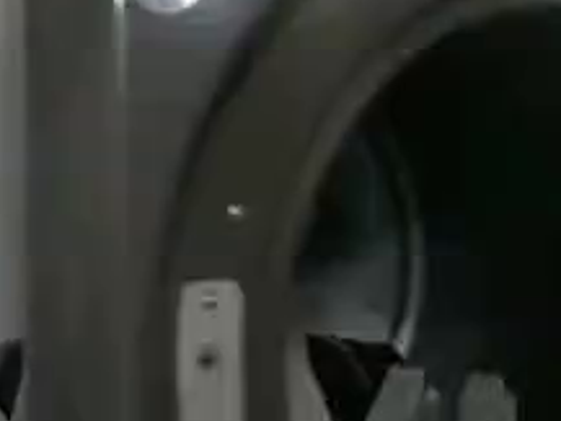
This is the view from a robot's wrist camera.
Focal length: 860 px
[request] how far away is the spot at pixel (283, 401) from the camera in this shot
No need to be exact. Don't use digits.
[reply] forty-seven centimetres
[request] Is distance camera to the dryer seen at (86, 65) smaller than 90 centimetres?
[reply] yes
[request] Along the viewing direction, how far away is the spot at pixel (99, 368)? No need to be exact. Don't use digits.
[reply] forty-one centimetres
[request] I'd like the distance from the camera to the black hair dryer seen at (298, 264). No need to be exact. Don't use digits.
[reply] not in the image
